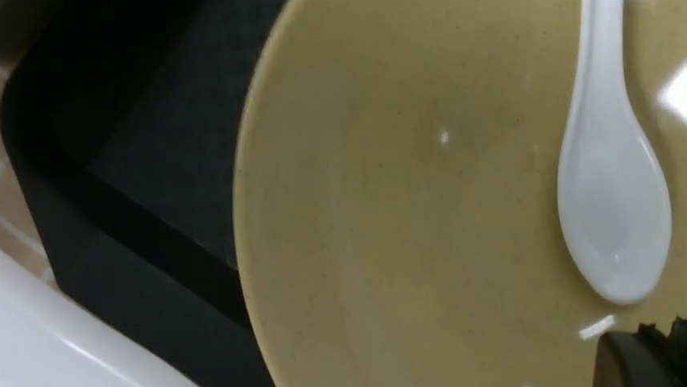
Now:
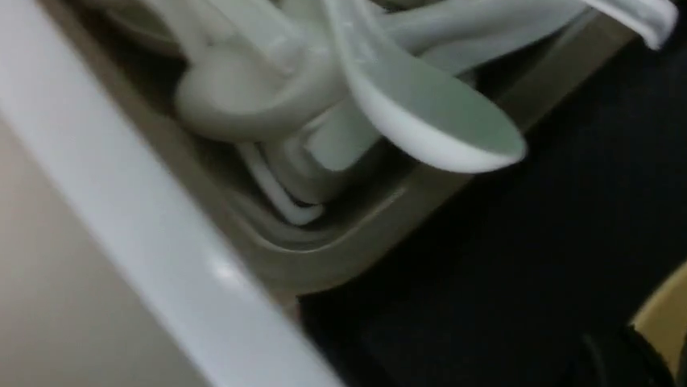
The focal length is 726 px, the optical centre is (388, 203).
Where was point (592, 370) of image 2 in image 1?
on the gripper
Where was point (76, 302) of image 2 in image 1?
out of view
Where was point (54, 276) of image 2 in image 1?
out of view
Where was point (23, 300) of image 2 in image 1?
out of view
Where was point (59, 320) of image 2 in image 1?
out of view
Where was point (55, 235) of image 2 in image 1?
out of view
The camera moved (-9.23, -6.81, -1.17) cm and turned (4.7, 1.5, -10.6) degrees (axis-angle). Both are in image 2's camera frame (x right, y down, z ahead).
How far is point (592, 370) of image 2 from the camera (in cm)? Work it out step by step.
In image 1: it moves with the camera, so can't triangulate
Depth by eye ≈ 11.0 cm
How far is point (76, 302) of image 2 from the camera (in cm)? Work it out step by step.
In image 1: out of view, so can't triangulate
Depth by eye ≈ 29.9 cm
